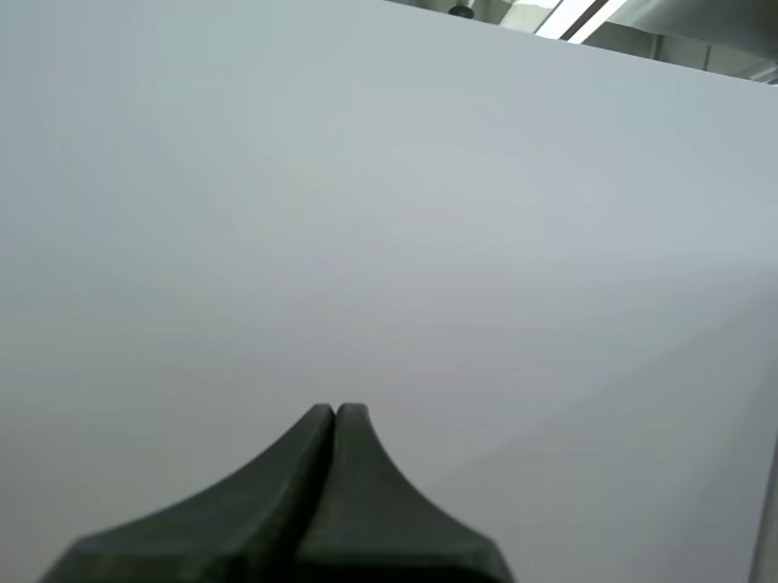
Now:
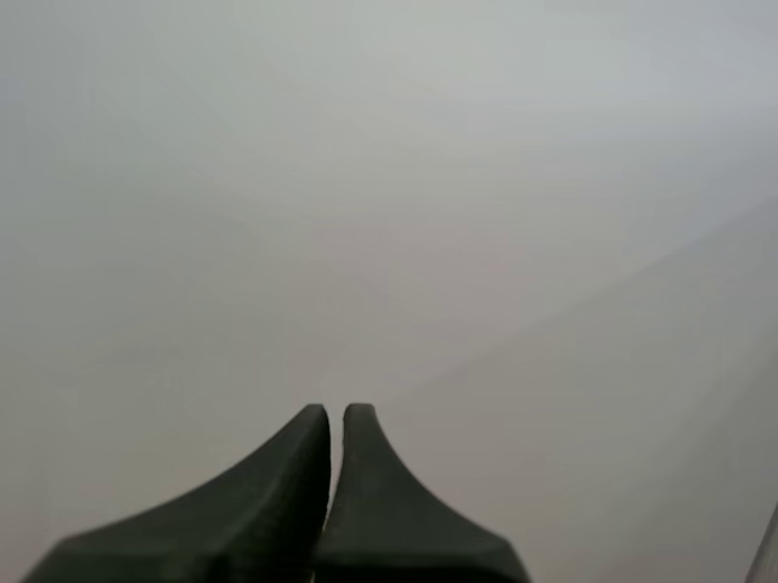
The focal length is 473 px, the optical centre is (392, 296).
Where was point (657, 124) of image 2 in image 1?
[587, 269]
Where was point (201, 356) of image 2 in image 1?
[142, 482]
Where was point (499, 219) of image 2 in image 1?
[449, 349]
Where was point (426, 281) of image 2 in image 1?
[379, 407]
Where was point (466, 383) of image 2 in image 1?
hidden
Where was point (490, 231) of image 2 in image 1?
[441, 360]
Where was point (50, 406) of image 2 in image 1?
out of view
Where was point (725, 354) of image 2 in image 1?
[666, 481]
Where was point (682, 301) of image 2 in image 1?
[622, 430]
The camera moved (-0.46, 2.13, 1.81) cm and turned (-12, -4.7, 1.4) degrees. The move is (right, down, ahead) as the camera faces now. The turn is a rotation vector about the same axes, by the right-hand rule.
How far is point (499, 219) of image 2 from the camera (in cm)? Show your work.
Same point in image 1: (449, 349)
Lens distortion: small
Without the rotation = (449, 349) rotated by (12, 4.7, -1.4) degrees = (489, 248)
Parallax in y = 248 − 219 = 29 px
Pixels from centre = 248 − 296 = -48 px
Depth = (focal length × move down − pixels from centre × move ahead) ÷ parallax = (473 × 2.13 − (-48) × 1.81) ÷ 29 = (1007.49 − (-86.88)) ÷ 29 = 1094.37 ÷ 29 = 37.7 cm
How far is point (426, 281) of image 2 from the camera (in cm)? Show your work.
Same point in image 1: (379, 407)
Lens distortion: small
Without the rotation = (379, 407) rotated by (12, 4.7, -1.4) degrees = (419, 306)
Parallax in y = 306 − 281 = 25 px
Pixels from centre = 306 − 296 = 10 px
Depth = (focal length × move down − pixels from centre × move ahead) ÷ parallax = (473 × 2.13 − 10 × 1.81) ÷ 25 = (1007.49 − 18.1) ÷ 25 = 989.39 ÷ 25 = 39.6 cm
